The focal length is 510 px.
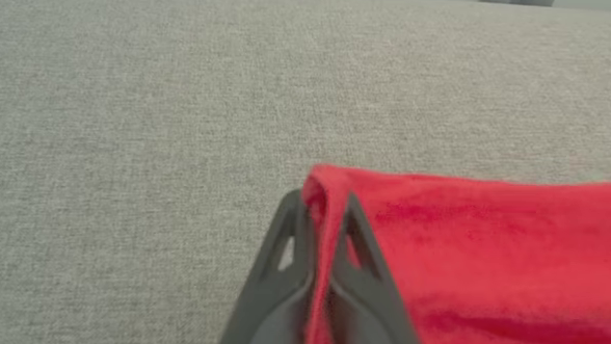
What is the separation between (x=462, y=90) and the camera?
0.830 ft

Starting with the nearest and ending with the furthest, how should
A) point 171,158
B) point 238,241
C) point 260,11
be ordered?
point 238,241
point 171,158
point 260,11

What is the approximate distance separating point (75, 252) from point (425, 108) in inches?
6.36

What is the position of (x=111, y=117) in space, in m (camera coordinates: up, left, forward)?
(0.023, 0.082, 0.215)

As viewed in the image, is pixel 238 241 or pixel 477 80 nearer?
pixel 238 241

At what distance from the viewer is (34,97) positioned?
220 millimetres

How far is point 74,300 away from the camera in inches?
6.24

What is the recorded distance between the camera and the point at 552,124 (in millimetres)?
242

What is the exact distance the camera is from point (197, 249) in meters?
0.175

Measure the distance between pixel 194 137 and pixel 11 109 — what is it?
3.15 inches

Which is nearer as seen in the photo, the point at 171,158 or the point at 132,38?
the point at 171,158

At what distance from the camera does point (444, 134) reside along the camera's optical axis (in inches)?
8.96

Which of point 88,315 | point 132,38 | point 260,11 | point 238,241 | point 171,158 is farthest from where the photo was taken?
point 260,11

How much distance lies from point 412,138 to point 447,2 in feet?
0.547

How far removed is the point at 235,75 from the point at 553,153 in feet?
0.492

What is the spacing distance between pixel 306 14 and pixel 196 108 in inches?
4.37

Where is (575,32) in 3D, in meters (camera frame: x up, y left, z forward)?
(0.089, -0.172, 0.322)

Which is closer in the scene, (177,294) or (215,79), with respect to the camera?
(177,294)

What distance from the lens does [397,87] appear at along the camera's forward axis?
248 mm

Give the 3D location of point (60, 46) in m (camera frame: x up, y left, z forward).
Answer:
(0.062, 0.120, 0.248)

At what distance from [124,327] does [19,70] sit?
0.474 ft

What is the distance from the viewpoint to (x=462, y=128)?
0.232 m

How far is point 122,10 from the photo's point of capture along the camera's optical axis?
0.280 m
